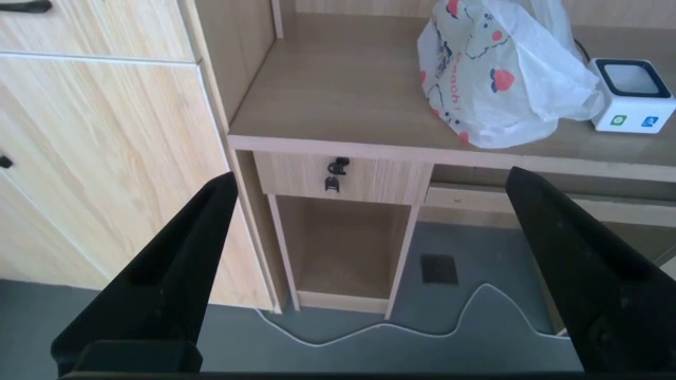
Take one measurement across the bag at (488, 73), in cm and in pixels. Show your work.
True span: about 23.8 cm
Edge pixels: (420, 73), (594, 73)
Span in pixels = 594 - 420 = 174 px
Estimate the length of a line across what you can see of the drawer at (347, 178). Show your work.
True span: about 28.4 cm
Edge pixels: (258, 172), (428, 184)
Span in pixels = sqrt((428 - 258)^2 + (184 - 172)^2) = 170 px
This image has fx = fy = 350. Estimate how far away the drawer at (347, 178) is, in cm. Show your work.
Distance from the camera = focal length * true span / span in pixels = 350 * 28.4 / 170 = 58.5 cm
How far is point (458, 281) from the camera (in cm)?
108.1
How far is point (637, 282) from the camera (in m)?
0.078
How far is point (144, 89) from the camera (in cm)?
47.4
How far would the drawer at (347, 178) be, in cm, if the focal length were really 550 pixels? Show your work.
Distance from the camera = focal length * true span / span in pixels = 550 * 28.4 / 170 = 91.9 cm
